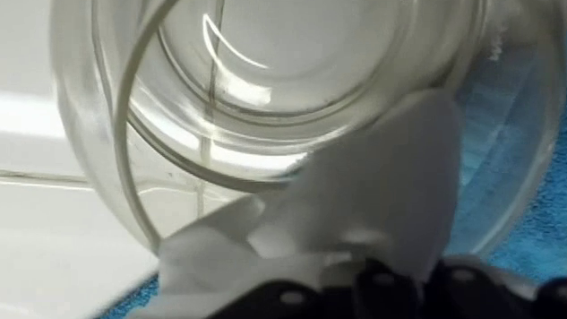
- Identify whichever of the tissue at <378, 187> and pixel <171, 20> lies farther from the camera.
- pixel <171, 20>
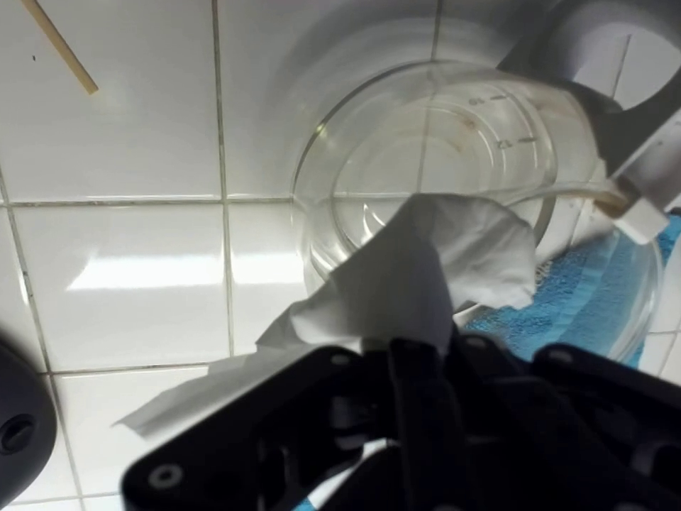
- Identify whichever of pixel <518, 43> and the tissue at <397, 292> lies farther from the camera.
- pixel <518, 43>
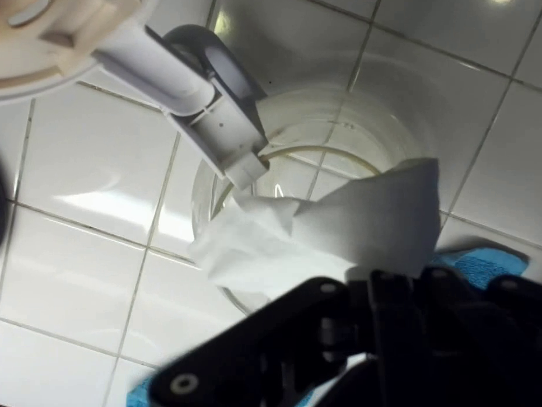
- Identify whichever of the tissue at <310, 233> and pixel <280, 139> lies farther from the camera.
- pixel <280, 139>
